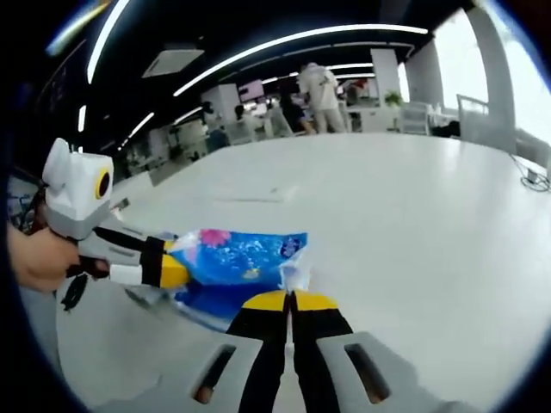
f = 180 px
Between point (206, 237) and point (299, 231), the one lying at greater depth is point (299, 231).
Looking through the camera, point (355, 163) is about 0.402 metres away.
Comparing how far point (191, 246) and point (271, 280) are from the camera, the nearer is point (271, 280).
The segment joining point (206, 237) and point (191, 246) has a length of 0.020 metres.
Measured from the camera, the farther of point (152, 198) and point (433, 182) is point (152, 198).
